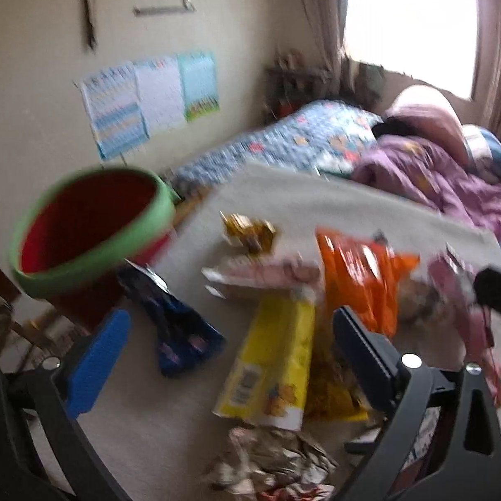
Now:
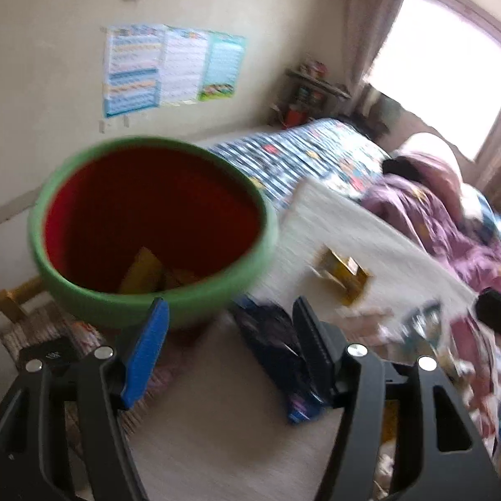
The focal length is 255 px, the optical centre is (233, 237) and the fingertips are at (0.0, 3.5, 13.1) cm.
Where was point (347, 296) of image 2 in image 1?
[253, 253]
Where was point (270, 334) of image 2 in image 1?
[140, 292]
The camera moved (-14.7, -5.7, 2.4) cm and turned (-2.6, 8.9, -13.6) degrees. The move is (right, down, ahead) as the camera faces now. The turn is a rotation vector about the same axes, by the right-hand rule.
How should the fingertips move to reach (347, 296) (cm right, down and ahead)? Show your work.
Same point in image 1: (253, 253)
Lens distortion: too large to triangulate
Depth ≈ 25.6 cm
Right of the camera ≈ 12.6 cm
Down from the camera ≈ 6.4 cm
Offset = (right, down, depth) − fingertips = (12.6, 6.4, 25.6) − (0.0, 3.5, 13.1) = (12.6, 2.9, 12.5) cm
Is that point where the fingertips would close? no
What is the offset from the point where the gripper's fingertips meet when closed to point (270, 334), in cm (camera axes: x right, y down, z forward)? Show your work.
Same point in image 1: (140, 292)
Lens distortion: small
Without the rotation = (140, 292) rotated by (2.6, -8.9, 13.6) degrees = (83, 254)
Disparity in x = 83 − 270 = -187 px
Pixels from centre = 83 − 233 = -150 px
Depth = (focal length × move right − pixels from centre × move ahead) ÷ disparity = (255 × (-14.7) − (-150) × 2.4) ÷ (-187) = (-3748.5 − (-360)) ÷ (-187) = -3388.5 ÷ (-187) = 18.1 cm
Right of the camera ≈ 2.8 cm
Down from the camera ≈ 7.3 cm
Offset = (right, down, depth) − fingertips = (2.8, 7.3, 18.1) − (0.0, 3.5, 13.1) = (2.8, 3.8, 5.0) cm
Is that point where the fingertips would close? no
